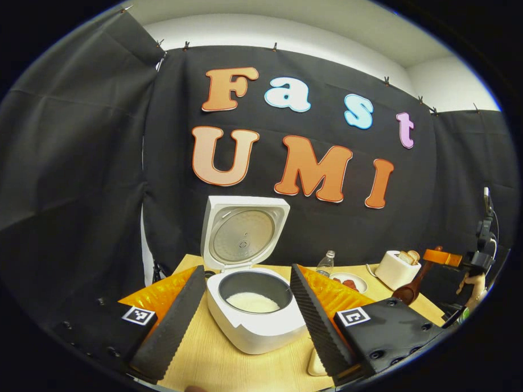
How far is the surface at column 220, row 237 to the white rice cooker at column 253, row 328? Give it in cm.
26cm

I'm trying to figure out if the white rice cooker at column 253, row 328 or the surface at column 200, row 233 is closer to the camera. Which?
The white rice cooker at column 253, row 328

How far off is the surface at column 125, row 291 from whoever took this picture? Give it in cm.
68cm

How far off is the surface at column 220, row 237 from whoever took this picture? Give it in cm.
44cm

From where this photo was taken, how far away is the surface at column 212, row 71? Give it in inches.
29in

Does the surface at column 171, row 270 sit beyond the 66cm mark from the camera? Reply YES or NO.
YES

